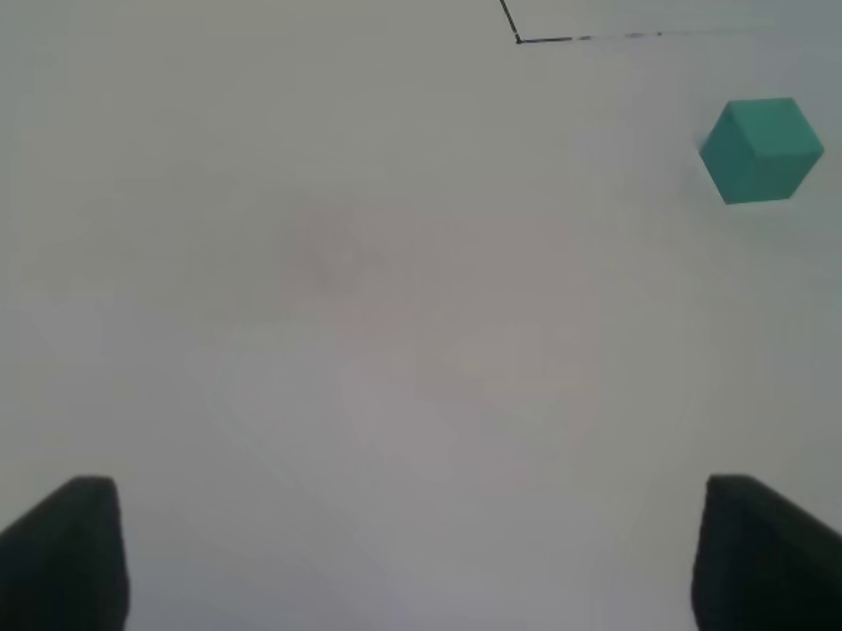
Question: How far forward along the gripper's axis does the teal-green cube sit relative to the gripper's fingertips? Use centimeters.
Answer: The teal-green cube: 34.4 centimeters.

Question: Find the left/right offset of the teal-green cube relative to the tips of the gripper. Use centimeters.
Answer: From here, 18.9 centimeters right.

